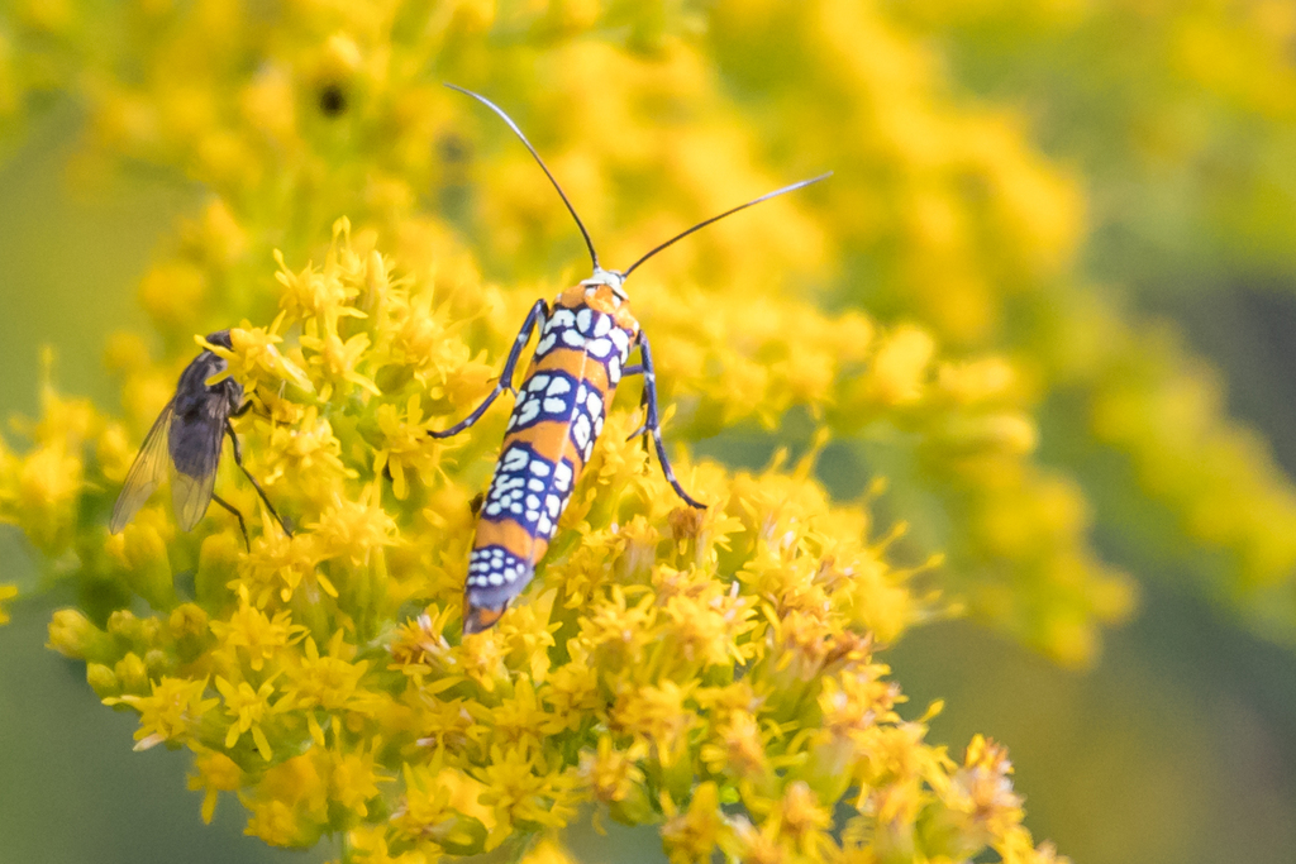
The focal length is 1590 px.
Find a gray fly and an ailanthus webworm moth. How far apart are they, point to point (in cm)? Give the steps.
Gray fly: at (191, 447), depth ≈ 5.4 cm
Ailanthus webworm moth: at (557, 415), depth ≈ 5.0 cm
Offset across the image ≈ 1.3 cm
Depth offset = 5.4 - 5.0 = 0.4 cm
Total distance = √(offset across the image² + depth offset²) = √(1.3² + 0.4²) = 1.4 cm
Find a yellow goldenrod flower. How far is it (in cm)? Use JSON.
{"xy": [167, 710], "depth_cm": 5.0}
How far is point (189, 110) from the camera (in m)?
0.068
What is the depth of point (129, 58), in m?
0.072
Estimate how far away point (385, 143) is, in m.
0.063
